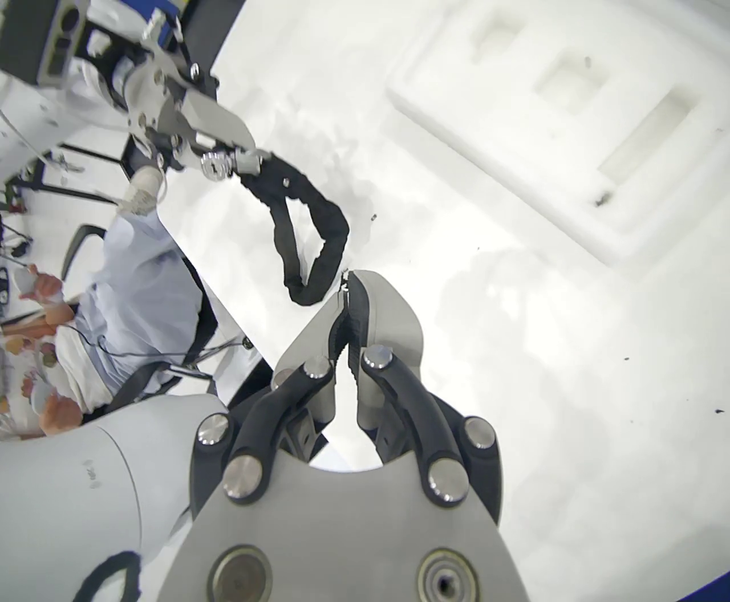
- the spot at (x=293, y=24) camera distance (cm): 41.7
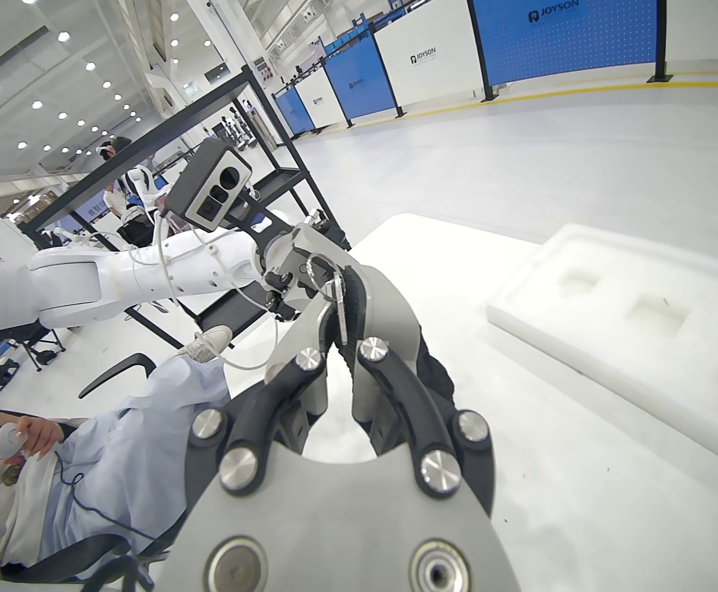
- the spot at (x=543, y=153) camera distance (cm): 177.4
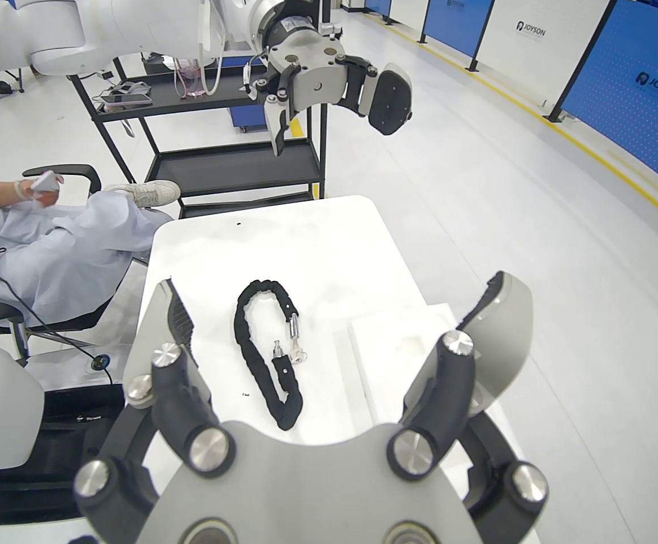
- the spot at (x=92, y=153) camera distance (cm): 192.1
